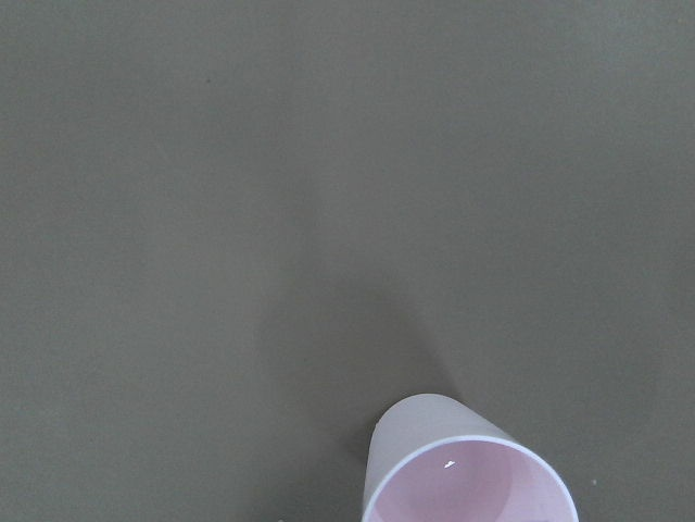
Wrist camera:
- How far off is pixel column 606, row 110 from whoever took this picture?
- 24.3 centimeters
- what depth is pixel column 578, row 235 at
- 24.7 centimeters
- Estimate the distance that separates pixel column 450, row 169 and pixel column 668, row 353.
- 14.4 centimeters
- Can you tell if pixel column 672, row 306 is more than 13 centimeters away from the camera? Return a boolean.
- true
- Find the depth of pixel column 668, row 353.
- 25.3 centimeters
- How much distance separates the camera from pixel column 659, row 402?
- 25.4 centimeters
